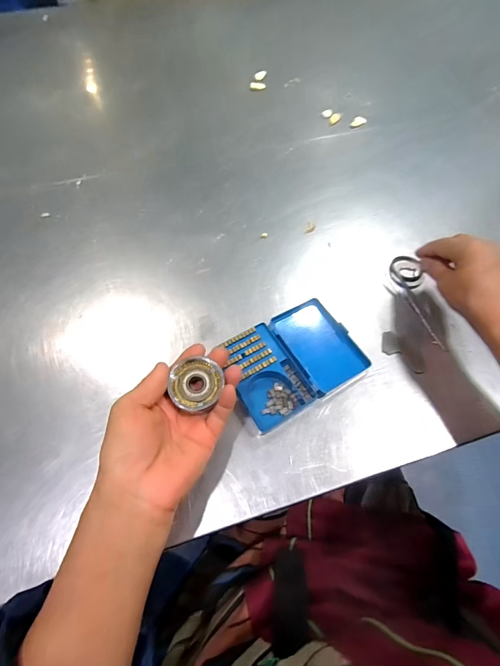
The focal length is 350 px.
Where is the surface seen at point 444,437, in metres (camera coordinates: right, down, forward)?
(0.201, 0.108, 0.358)

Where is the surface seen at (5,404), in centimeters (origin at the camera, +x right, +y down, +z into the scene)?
(-26.0, 7.6, 36.9)

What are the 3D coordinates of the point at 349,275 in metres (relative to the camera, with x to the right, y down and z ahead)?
(0.126, -0.073, 0.440)

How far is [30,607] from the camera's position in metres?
0.243

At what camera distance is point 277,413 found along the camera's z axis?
14.10 inches

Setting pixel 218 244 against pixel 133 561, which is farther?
pixel 218 244

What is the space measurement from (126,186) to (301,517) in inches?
20.57

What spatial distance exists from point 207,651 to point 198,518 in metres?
0.132

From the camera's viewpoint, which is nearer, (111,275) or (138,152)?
(111,275)

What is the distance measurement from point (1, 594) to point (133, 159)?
0.553 metres

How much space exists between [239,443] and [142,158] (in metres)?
0.459

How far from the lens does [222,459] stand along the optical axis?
13.36 inches

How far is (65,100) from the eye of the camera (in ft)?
1.947

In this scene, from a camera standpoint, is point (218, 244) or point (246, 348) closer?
point (246, 348)

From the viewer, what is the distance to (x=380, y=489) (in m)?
0.410

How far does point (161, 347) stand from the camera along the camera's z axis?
1.308ft

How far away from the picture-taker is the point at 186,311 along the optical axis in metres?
0.421

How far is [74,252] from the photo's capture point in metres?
0.458

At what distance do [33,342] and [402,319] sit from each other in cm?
42.9

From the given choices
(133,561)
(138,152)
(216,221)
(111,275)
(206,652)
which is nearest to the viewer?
(133,561)

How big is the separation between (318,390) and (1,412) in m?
0.332

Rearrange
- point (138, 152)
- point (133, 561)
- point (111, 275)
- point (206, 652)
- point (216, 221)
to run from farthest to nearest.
point (138, 152)
point (216, 221)
point (111, 275)
point (206, 652)
point (133, 561)

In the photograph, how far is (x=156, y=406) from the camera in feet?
0.945
